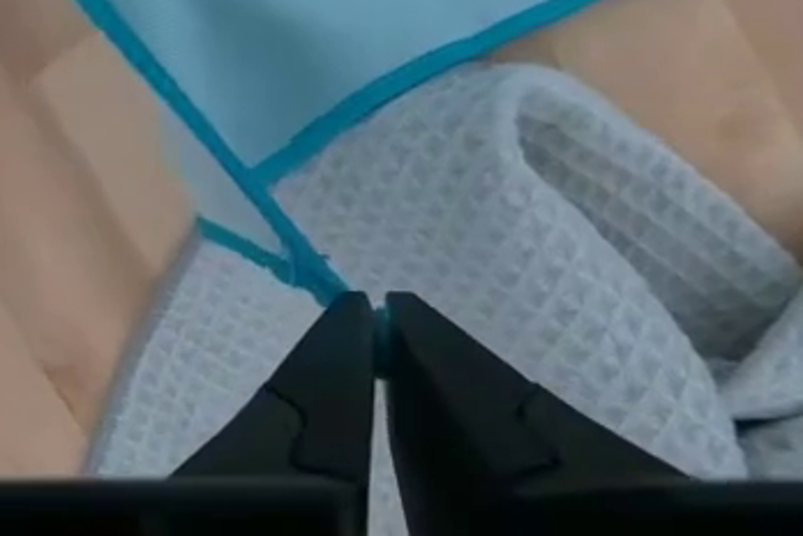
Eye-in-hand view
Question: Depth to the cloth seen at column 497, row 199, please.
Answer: about 6.9 in

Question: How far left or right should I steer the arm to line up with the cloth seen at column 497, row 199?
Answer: right: 1.3 in

